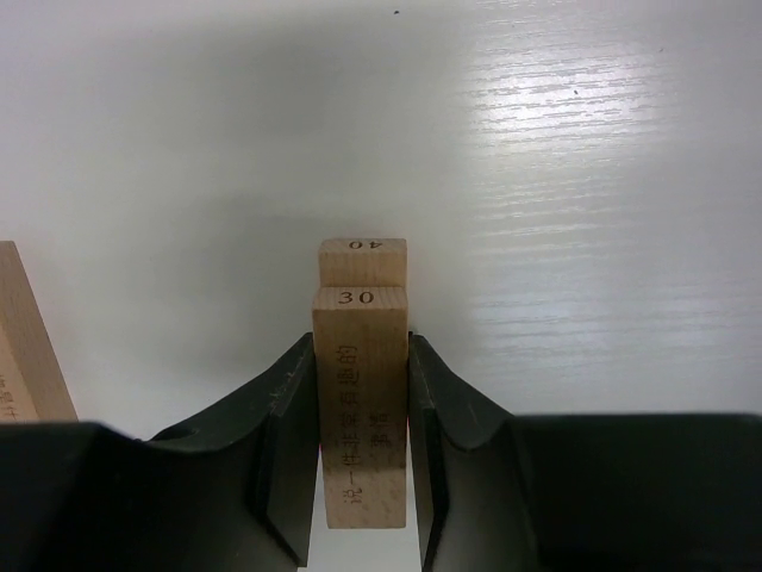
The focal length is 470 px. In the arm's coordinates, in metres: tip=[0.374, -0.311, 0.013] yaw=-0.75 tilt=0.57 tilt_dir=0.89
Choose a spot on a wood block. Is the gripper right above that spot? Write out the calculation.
Wood block: at (358, 322)
Spot straight below the gripper: (364, 344)
Error right in the picture ≈ 0.001 m
Error up in the picture ≈ 0.018 m
Picture right, in the arm's axes = (cos(yaw), sin(yaw)) = (cos(-0.75), sin(-0.75)) = (0.732, -0.682)
Picture up, in the arm's axes = (-sin(yaw), cos(yaw)) = (0.682, 0.732)
Move = error right · picture right + error up · picture up = 0.001 · (0.732, -0.682) + 0.018 · (0.682, 0.732) = (0.013, 0.012) m
Goal = tip + move = (0.374, -0.311) + (0.013, 0.012) = (0.387, -0.299) m
Length of the move = √(0.013² + 0.012²) = 0.018 m
Lined up (within 0.02 m)? 0.018 < 0.02, so yes
